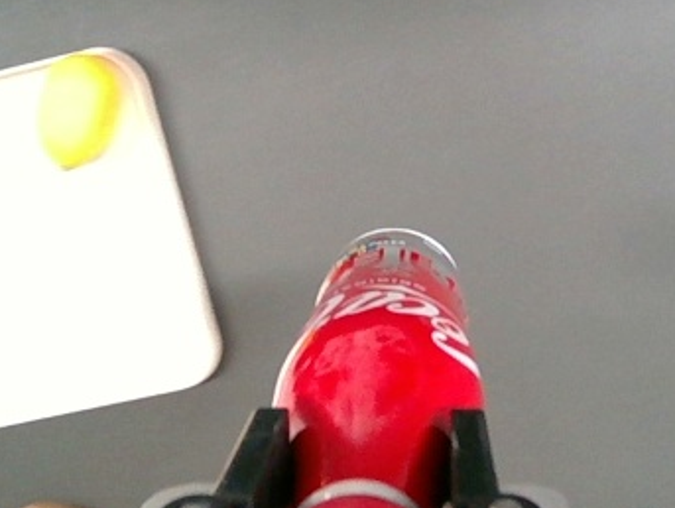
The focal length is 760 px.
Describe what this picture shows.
A gripper's black jaws are around a red Coca-Cola container above a grey surface, with a white tray holding a yellow, lemon-like object to the left.

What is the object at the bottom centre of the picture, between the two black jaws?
It is a red Coca-Cola container, which looks like a can.

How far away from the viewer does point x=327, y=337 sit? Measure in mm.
Around 172 millimetres.

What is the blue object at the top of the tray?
It's yellow, not blue; perhaps a lemon.

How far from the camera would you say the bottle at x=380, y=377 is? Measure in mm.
Around 156 millimetres.

